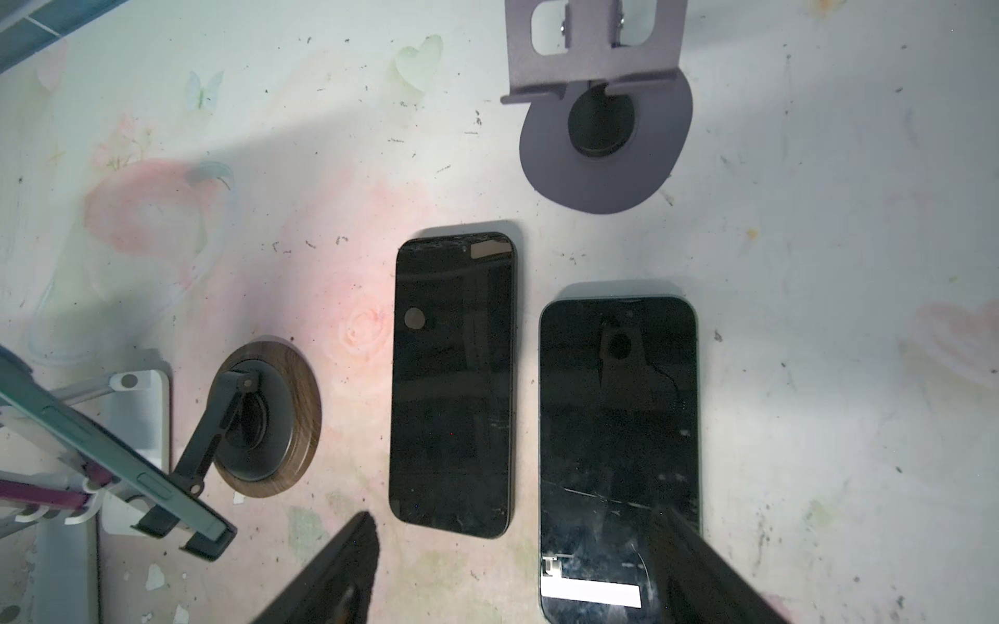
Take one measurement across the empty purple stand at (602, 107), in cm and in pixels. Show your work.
Physical size ≈ 8.2 cm
Opposite edges: (530, 107), (692, 107)
Size in the image = 692 - 530 = 162 px
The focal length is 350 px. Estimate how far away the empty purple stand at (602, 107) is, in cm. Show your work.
Depth = focal length × physical size / size in the image = 350 × 8.2 / 162 = 17.7 cm
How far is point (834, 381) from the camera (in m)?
0.15
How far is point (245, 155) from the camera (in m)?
0.26
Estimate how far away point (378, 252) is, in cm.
22.1
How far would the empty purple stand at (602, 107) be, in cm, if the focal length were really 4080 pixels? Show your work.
Depth = focal length × physical size / size in the image = 4080 × 8.2 / 162 = 206.5 cm
